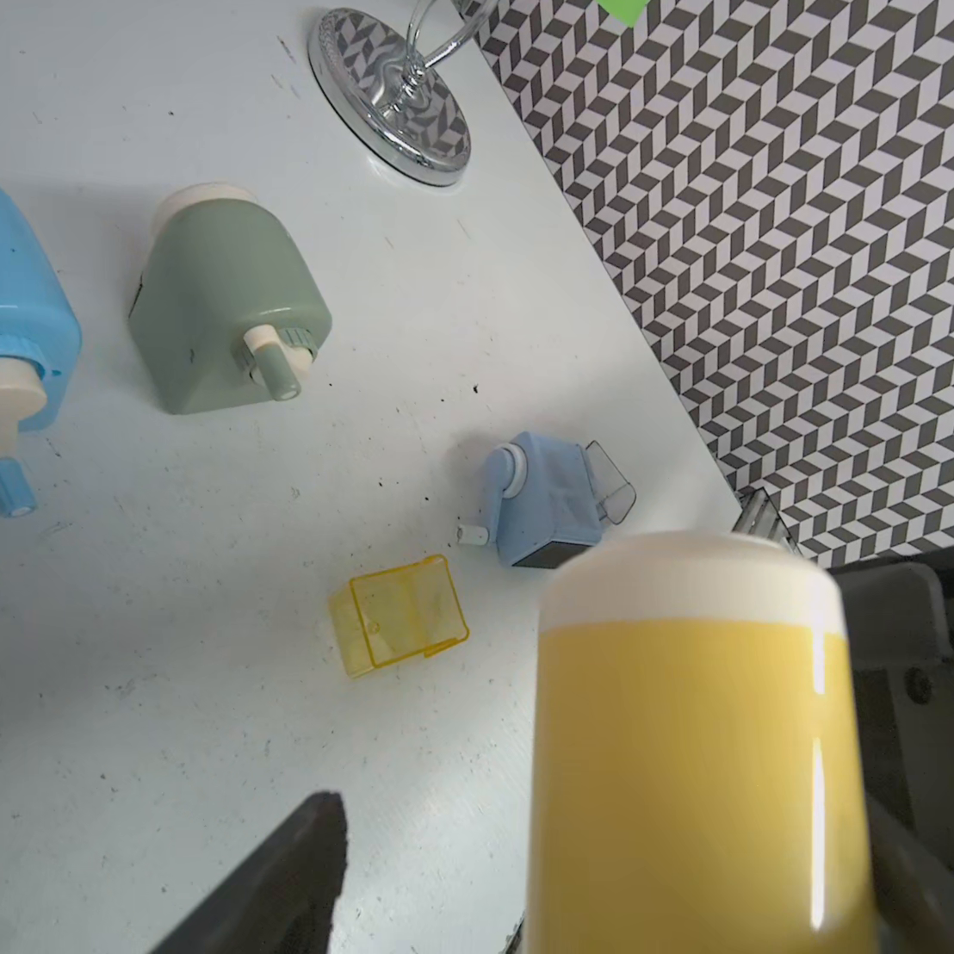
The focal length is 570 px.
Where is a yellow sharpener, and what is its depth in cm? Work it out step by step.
Pixel: (394, 611)
Edges: (336, 633), (457, 598)
Size in pixels = √((457 - 336)² + (633 - 598)²) = 126 px
Actual size ≈ 7.7 cm
Distance from the camera = focal length × actual size / size in pixels = 570 × 7.7 / 126 = 34.8 cm
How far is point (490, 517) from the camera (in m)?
0.411
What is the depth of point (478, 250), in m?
0.553
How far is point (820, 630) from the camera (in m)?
0.079
